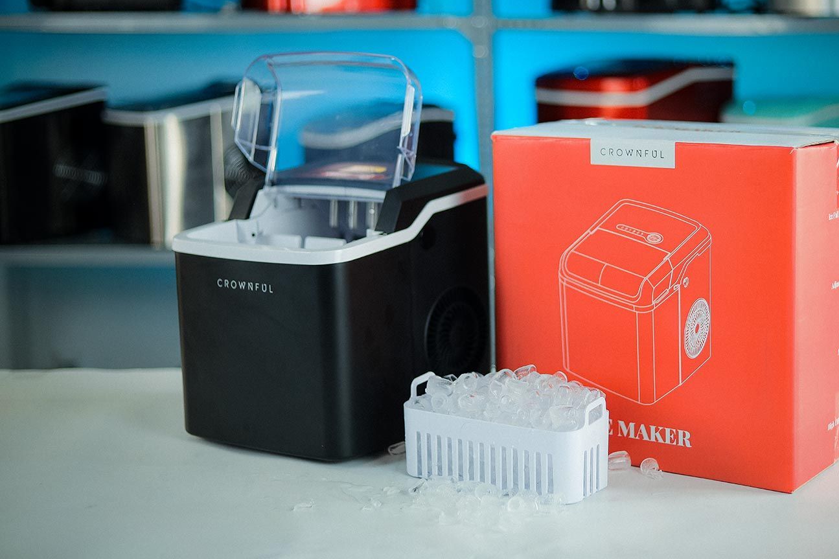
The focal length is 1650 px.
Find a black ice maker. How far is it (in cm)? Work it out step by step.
Position in the image: (330, 265)
Edge pixels: (293, 452), (371, 56)
Size in the image = √((371 − 293)² + (452 − 56)²) = 404 px
Physical size ≈ 41.1 cm
Distance from the camera = focal length × physical size / size in the image = 1650 × 41.1 / 404 = 167.9 cm
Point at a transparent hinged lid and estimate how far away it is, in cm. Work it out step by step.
Position in the image: (328, 121)
Edge pixels: (233, 109), (416, 133)
Size in the image = √((416 − 233)² + (133 − 109)²) = 185 px
Physical size ≈ 20.7 cm
Distance from the camera = focal length × physical size / size in the image = 1650 × 20.7 / 185 = 184.6 cm
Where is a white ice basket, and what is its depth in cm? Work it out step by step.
Position in the image: (509, 450)
Edge pixels: (406, 438), (606, 462)
Size in the image = √((606 − 406)² + (462 − 438)²) = 201 px
Physical size ≈ 18.8 cm
Distance from the camera = focal length × physical size / size in the image = 1650 × 18.8 / 201 = 154.3 cm
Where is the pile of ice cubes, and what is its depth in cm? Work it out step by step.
Position in the image: (509, 398)
Edge pixels: (410, 399), (598, 398)
Size in the image = √((598 − 410)² + (399 − 398)²) = 188 px
Physical size ≈ 17.9 cm
Distance from the camera = focal length × physical size / size in the image = 1650 × 17.9 / 188 = 157.1 cm
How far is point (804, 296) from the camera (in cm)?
151.8
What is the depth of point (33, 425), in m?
1.773
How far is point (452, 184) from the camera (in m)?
1.748
